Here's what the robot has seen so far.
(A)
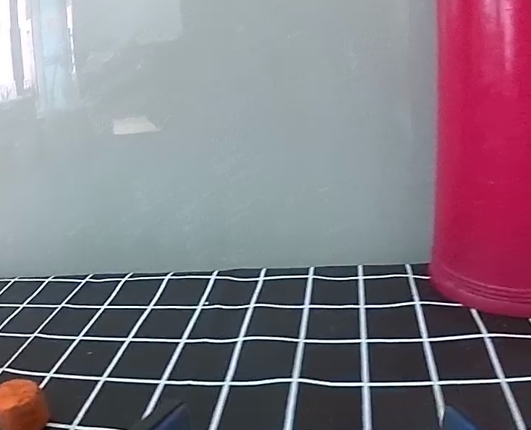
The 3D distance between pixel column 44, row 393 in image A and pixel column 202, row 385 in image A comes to 0.10m.
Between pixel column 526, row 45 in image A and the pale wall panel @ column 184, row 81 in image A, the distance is 0.27m.
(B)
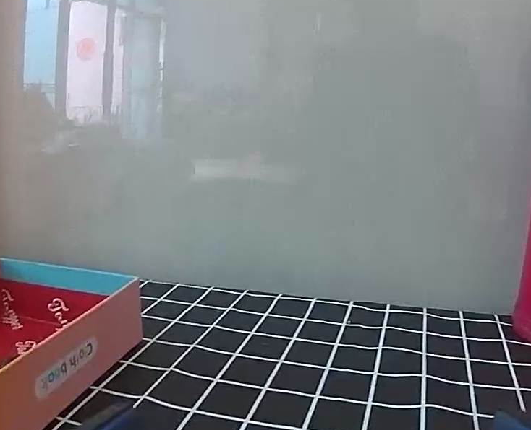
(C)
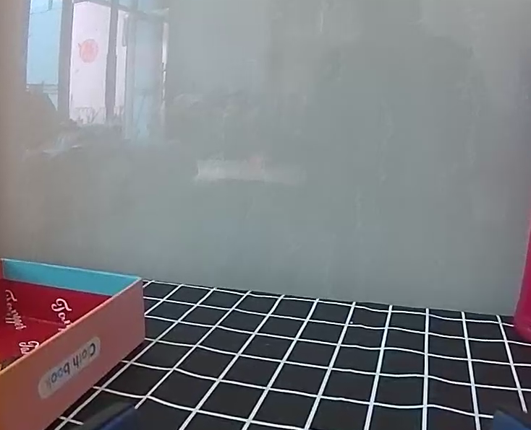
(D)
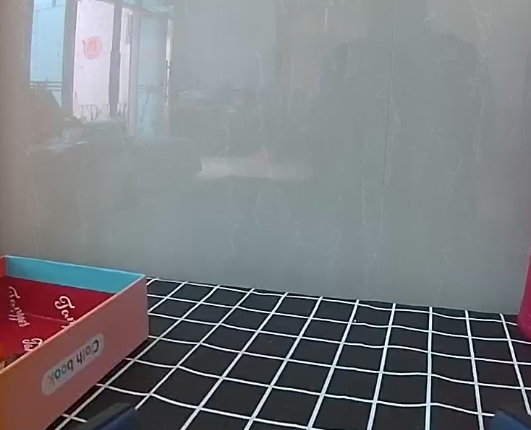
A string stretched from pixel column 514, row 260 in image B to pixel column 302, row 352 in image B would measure 0.27m.
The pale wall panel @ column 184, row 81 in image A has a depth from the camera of 0.45m.
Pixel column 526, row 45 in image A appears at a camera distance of 0.30m.
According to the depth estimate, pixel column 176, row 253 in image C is 0.66m from the camera.
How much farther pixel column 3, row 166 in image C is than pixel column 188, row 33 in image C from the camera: 0.10m.
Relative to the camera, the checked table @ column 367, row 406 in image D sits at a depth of 0.36m.
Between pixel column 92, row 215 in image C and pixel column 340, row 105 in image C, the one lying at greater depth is pixel column 92, row 215 in image C.
